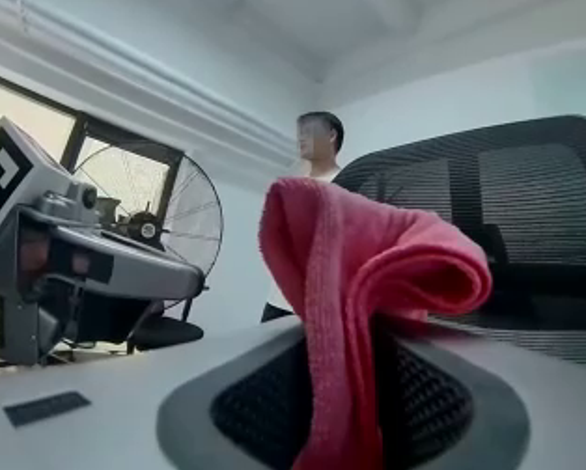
The distance from the camera to the surface at (558, 129) is 0.5 ft.
The distance between the lens and the surface at (506, 75) is 4.2 ft.
From where the picture was taken, the surface at (213, 146) is about 8.2 ft away.
The estimated distance from the surface at (213, 146) to the surface at (230, 290) is 4.4 ft.
The surface at (426, 157) sits 0.9 ft from the camera.
Taking depth into account, the surface at (486, 191) and the surface at (426, 157) are 0.3 ft apart.
The z-distance from the camera to the surface at (486, 191) is 0.8 ft.
Along the camera's viewing axis, the surface at (374, 34) is 7.6 ft out.
